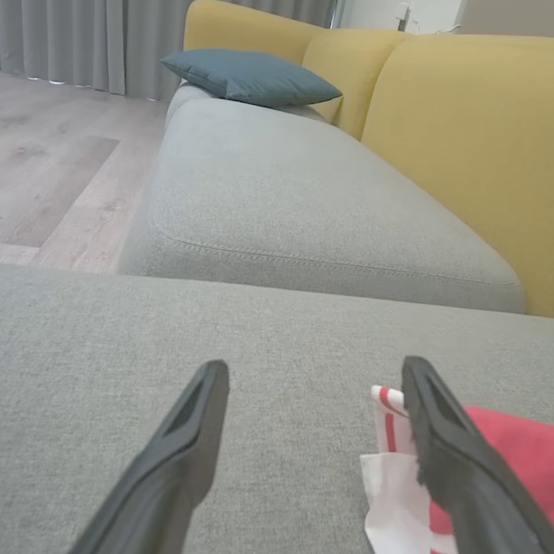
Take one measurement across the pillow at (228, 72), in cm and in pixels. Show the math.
Physical size ≈ 64.7 cm
Opposite edges: (164, 59), (341, 95)
Size in pixels = sqrt((341 - 164)^2 + (95 - 59)^2) = 181 px
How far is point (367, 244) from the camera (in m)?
0.571
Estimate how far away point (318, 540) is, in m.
0.173
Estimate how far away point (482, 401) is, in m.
0.273
